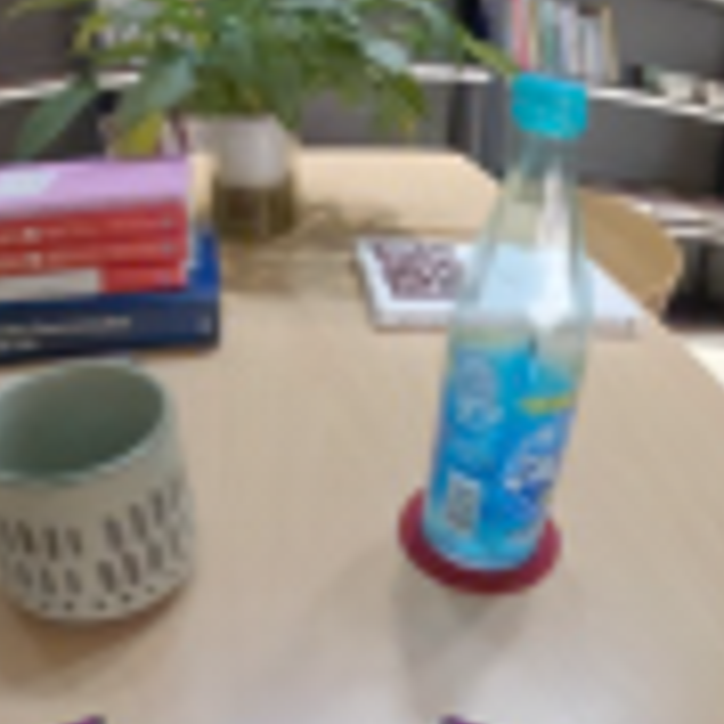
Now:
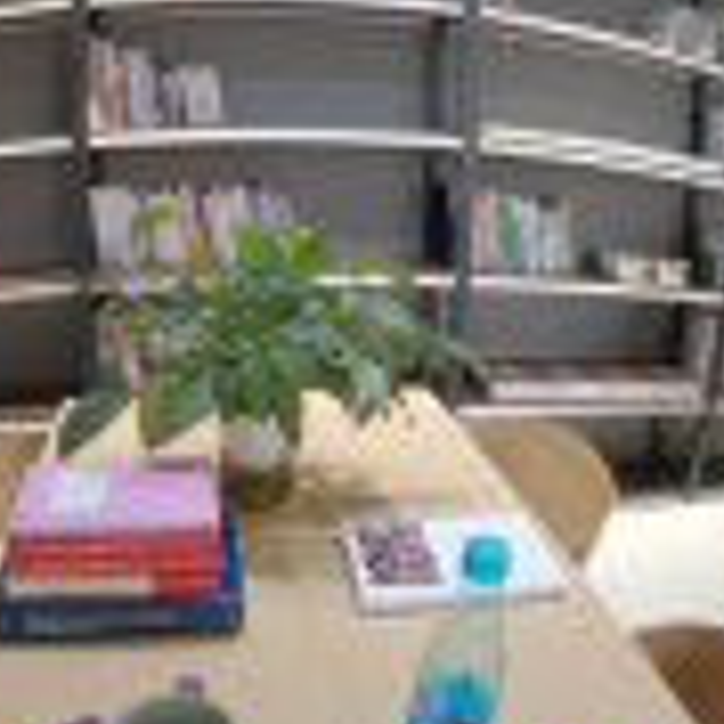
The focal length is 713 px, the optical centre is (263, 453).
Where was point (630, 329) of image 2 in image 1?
[676, 153]
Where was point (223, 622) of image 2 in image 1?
[193, 330]
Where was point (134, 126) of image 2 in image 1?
out of view
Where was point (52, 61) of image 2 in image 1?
out of view
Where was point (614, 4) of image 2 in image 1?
out of view
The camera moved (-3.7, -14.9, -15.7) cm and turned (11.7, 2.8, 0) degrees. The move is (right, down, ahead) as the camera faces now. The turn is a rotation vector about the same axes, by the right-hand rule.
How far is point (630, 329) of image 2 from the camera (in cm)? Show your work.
Match in image 1: (676, 153)
Lens distortion: too large to triangulate
Estimated depth ~ 250.2 cm
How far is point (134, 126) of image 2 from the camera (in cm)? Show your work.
Match in image 1: out of view, so can't triangulate
Estimated depth ~ 184.5 cm
